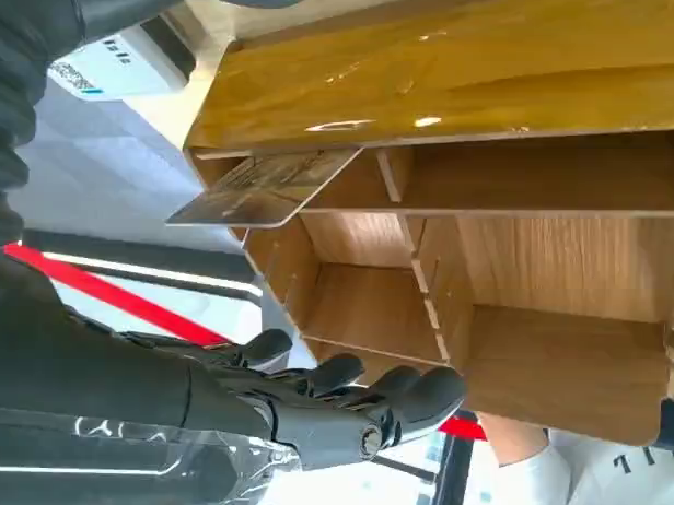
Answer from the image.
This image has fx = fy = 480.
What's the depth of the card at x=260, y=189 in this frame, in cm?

Somewhere near 16.6 cm.

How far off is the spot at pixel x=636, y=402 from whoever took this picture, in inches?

About 8.6 in.

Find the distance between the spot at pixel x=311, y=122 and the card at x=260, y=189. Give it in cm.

Straight line: 3.9 cm.

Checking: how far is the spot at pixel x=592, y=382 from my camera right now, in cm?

Looks like 23.1 cm.

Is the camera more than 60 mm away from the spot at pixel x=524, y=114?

Yes.

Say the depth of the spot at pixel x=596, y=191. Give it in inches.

Approximately 5.9 in.

